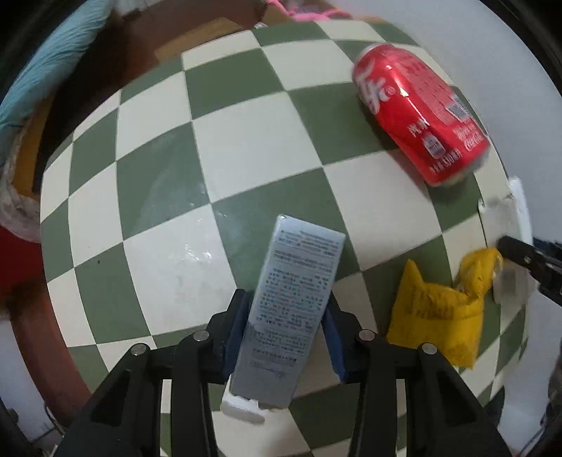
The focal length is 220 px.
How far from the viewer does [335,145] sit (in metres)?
0.141

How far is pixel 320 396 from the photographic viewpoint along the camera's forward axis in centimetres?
13.0

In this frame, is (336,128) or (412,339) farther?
(336,128)

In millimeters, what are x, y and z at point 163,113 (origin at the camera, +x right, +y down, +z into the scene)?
(-103, -108, 142)

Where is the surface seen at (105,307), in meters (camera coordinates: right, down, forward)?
(-0.152, 0.058, 0.130)

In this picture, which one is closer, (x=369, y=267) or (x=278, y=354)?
(x=278, y=354)

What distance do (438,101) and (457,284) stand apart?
0.465ft

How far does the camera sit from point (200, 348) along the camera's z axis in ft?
0.219

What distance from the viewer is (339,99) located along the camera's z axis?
14.4 cm

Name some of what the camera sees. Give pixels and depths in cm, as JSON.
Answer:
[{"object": "grey printed carton", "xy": [292, 309], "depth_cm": 9.6}]

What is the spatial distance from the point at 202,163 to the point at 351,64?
167 mm

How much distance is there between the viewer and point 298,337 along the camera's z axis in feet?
0.309

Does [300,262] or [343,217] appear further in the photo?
[343,217]

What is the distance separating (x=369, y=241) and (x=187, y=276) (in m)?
0.125

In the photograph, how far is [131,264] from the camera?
0.437 feet

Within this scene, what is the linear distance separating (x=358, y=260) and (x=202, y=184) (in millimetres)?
118

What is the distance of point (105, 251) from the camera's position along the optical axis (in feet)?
0.437

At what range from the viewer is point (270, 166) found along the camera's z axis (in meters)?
0.139
